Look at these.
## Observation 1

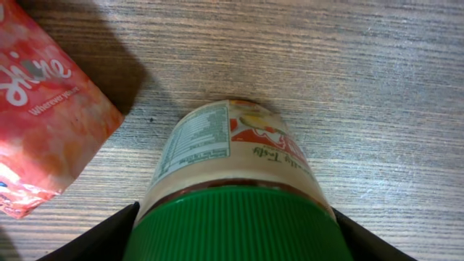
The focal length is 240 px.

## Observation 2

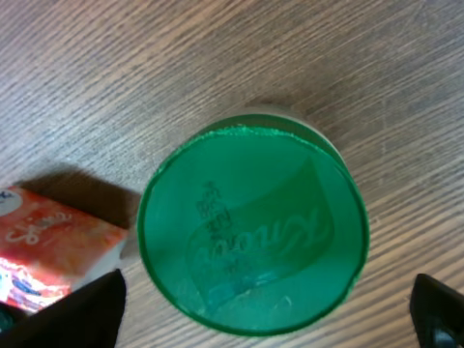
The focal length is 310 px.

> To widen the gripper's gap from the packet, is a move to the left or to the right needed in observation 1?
right
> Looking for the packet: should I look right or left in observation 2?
left
